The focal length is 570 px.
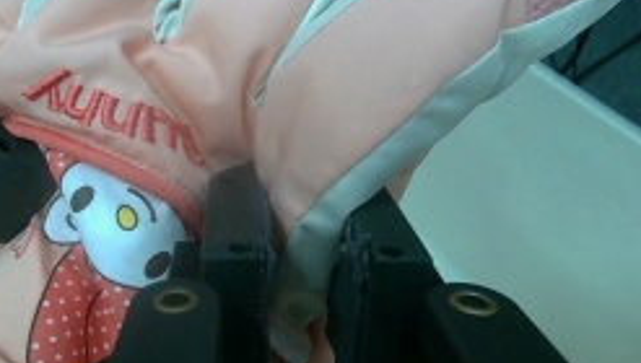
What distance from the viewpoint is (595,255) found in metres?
0.270

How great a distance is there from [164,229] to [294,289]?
0.078 ft

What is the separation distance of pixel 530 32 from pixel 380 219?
33 millimetres

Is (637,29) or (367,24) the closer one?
(367,24)

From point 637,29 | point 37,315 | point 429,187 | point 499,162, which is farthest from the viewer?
point 637,29

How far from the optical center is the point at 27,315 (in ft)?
0.263

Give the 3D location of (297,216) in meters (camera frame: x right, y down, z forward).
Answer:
(-0.004, 0.006, 0.089)

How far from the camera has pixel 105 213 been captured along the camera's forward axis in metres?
0.082

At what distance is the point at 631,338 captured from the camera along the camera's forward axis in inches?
10.79

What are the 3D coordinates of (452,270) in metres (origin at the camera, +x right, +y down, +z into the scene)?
(0.076, 0.053, 0.345)

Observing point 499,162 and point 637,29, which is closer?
point 499,162

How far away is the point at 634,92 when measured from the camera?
1.350m

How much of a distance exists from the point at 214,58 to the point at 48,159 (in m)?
0.031

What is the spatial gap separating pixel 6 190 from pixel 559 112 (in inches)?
8.75

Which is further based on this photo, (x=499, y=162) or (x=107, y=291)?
(x=499, y=162)

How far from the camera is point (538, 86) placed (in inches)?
9.80

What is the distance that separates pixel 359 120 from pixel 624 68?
1.490m

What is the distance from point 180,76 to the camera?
87mm

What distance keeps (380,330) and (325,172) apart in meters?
0.024

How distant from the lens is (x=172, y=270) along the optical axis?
81 mm

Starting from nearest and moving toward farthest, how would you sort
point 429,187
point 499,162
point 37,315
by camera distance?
point 37,315 < point 499,162 < point 429,187

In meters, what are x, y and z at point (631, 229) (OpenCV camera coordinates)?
(0.125, 0.020, 0.250)

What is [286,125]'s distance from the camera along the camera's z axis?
88 millimetres
